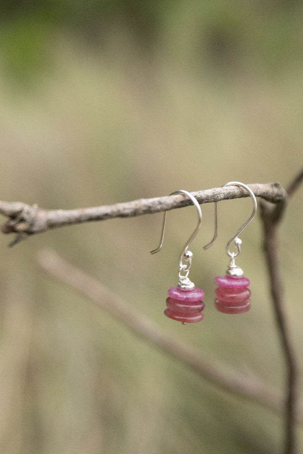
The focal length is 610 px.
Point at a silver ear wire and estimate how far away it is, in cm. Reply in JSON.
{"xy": [184, 250], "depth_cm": 15.1}
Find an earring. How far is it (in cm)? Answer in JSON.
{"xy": [184, 288], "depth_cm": 15.7}
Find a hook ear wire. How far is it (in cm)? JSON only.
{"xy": [192, 234], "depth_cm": 14.3}
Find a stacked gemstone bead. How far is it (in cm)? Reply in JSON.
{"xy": [184, 304], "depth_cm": 15.5}
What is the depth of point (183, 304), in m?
0.155
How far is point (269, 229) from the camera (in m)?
0.184
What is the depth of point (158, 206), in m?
0.126
